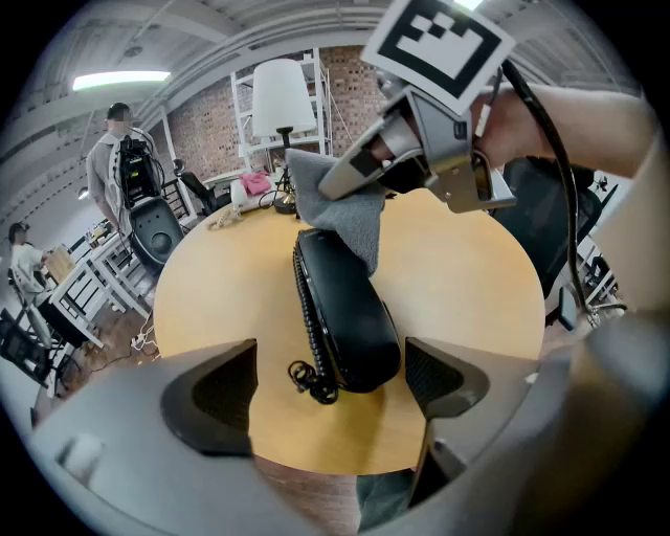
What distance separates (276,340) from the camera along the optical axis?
15.0 cm

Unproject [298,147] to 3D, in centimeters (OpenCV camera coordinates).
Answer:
(-49.8, -171.0, 194.1)

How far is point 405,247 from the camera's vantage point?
0.864ft

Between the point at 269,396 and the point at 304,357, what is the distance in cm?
4.7

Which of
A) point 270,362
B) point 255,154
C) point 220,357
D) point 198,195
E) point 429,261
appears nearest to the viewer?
point 220,357

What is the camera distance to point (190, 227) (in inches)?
96.75

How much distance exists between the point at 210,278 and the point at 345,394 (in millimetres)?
263

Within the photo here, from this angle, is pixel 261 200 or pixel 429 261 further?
pixel 261 200

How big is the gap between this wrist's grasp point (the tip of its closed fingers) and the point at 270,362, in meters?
0.082

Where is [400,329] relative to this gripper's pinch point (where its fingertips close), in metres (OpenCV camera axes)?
(0.062, 0.014, 0.041)

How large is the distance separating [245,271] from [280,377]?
0.177 meters

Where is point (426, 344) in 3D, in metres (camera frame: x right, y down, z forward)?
(0.055, 0.047, 0.079)

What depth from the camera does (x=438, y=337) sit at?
0.453 feet

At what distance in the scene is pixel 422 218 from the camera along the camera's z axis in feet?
1.173

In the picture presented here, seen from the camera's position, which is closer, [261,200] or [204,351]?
[204,351]

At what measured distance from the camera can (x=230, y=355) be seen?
0.067 metres

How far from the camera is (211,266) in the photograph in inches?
10.05

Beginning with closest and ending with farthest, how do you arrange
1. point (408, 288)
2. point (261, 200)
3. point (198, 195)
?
point (408, 288)
point (261, 200)
point (198, 195)

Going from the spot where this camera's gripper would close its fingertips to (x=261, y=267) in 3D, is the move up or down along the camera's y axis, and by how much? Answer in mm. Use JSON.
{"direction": "up", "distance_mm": 50}

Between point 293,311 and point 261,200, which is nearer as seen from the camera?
point 293,311

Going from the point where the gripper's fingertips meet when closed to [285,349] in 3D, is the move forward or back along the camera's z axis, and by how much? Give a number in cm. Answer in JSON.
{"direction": "forward", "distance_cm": 3.3}

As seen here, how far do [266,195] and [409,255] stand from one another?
1.547 feet

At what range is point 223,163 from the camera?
7.226 feet

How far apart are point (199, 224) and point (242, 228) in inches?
9.55

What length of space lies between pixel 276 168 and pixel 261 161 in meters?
0.357

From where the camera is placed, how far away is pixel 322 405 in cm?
10.2

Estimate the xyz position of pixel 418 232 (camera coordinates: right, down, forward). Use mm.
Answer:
(177, -67, 302)
